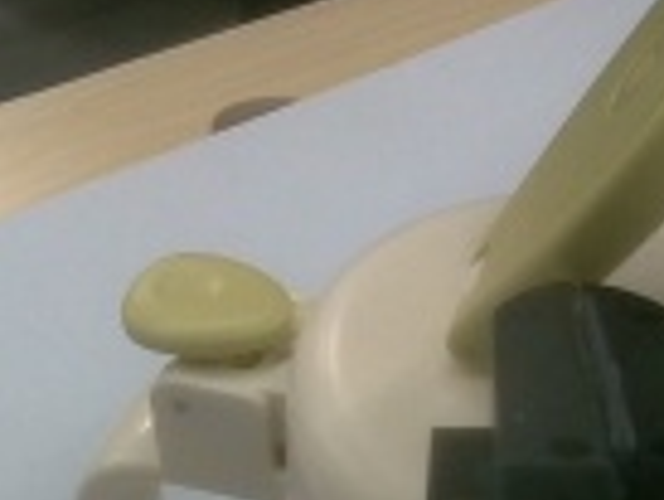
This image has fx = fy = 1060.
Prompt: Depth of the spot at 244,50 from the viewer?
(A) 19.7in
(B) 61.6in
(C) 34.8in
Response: A

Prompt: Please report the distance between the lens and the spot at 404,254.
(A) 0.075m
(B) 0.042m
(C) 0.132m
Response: C

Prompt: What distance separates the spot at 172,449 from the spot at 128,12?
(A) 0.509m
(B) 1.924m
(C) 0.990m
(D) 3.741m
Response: B

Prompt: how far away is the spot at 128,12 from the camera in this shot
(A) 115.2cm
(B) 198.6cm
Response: B

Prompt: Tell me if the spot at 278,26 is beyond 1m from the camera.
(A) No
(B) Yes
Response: A

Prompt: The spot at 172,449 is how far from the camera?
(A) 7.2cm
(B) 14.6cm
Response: B

